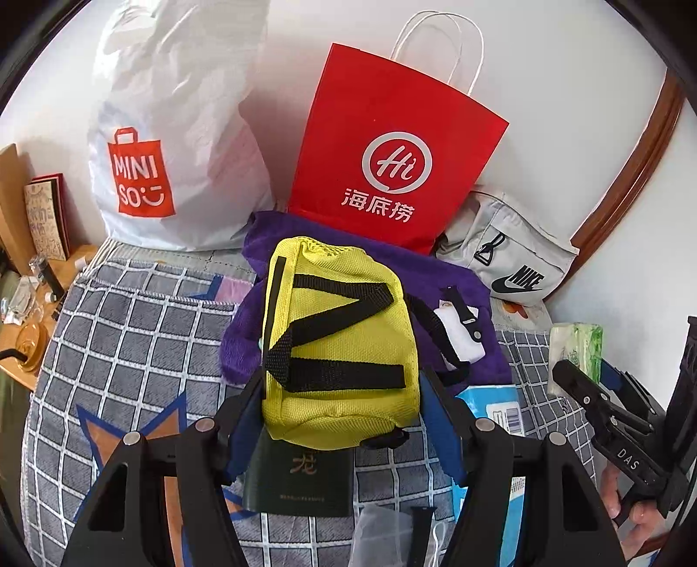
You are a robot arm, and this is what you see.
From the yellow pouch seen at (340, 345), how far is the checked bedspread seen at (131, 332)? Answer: approximately 25.5 centimeters
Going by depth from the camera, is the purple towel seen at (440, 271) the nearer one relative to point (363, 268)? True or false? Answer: false
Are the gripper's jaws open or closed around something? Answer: Open, around a yellow bag
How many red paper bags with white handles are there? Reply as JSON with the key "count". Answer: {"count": 1}
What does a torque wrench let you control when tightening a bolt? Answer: How much turning force is applied
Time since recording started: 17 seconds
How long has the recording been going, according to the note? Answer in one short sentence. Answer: The recording has been going for 17 seconds.
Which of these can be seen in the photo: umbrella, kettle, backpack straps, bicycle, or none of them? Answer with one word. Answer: Straps
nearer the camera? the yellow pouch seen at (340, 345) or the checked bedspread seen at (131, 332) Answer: the yellow pouch
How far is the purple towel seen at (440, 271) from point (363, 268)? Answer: approximately 31.0 centimeters
